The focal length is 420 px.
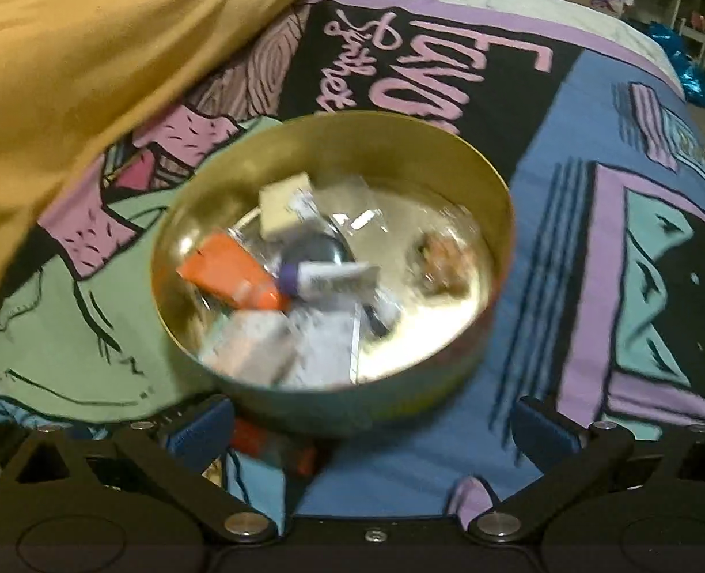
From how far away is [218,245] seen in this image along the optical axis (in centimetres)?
34.7

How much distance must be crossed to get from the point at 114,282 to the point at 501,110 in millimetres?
479

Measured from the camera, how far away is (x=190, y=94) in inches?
22.36

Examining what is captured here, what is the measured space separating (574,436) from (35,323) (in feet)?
1.559

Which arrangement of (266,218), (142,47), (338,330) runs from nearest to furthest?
(338,330)
(266,218)
(142,47)

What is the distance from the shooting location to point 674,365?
27.1cm

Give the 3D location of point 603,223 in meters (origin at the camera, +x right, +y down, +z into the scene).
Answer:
(0.240, -0.062, 0.358)

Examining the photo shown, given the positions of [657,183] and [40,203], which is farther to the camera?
[40,203]

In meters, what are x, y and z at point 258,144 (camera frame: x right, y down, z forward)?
(-0.088, -0.132, 0.379)

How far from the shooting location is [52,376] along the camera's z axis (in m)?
0.326

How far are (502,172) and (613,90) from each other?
0.293 m

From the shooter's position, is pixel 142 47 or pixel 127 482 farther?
pixel 142 47

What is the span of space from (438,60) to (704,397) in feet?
1.808

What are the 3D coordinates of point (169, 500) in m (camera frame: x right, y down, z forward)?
(-0.033, 0.037, 0.064)

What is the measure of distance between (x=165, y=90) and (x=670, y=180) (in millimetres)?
668

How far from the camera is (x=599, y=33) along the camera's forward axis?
61.2 centimetres

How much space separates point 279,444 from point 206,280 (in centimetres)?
13.9

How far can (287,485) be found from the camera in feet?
0.879

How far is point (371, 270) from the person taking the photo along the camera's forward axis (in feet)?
0.983

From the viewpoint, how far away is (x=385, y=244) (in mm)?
359

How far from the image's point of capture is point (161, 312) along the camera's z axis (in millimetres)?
277

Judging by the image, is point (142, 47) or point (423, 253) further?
point (142, 47)

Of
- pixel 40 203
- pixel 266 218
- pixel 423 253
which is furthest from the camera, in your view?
pixel 40 203
